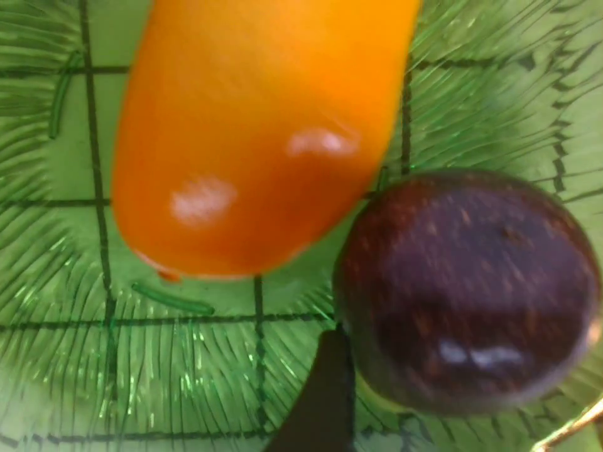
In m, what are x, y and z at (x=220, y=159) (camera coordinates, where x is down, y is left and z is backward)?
(-0.015, 0.018, -0.124)

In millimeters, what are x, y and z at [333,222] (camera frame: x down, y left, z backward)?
(-1, -8, -138)

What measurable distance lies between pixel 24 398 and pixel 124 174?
0.106 meters

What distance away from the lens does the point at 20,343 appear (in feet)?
0.613

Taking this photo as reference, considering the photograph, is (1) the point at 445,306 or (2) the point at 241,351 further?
(2) the point at 241,351

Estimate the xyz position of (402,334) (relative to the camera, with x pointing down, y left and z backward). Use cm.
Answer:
(2.3, -2.1, -12.0)

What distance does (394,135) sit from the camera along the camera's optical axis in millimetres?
183

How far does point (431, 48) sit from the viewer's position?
0.589 feet

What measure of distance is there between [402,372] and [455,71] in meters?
0.103

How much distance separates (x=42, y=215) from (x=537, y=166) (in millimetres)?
157

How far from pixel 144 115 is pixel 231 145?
0.020 m

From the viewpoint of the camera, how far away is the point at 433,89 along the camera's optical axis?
0.597 ft

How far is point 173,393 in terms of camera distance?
0.192m

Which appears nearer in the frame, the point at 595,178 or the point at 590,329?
the point at 590,329

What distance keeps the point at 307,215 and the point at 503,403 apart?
0.058 m

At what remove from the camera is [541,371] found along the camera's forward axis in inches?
4.58

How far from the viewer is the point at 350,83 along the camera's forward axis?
0.123 m

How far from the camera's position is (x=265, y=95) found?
122 mm

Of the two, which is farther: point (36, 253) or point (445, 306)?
point (36, 253)

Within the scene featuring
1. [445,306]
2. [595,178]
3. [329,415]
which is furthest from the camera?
[595,178]

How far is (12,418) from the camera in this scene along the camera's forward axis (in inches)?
7.50

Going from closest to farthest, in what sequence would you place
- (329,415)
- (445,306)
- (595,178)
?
(329,415) < (445,306) < (595,178)

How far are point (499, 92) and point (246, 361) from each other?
0.119 metres
